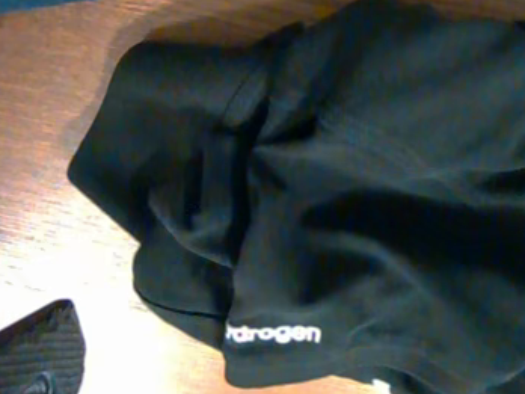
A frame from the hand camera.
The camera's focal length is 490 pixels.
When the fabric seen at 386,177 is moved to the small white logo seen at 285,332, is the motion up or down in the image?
down
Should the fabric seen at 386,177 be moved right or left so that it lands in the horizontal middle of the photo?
left
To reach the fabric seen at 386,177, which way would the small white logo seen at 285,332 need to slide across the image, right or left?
right
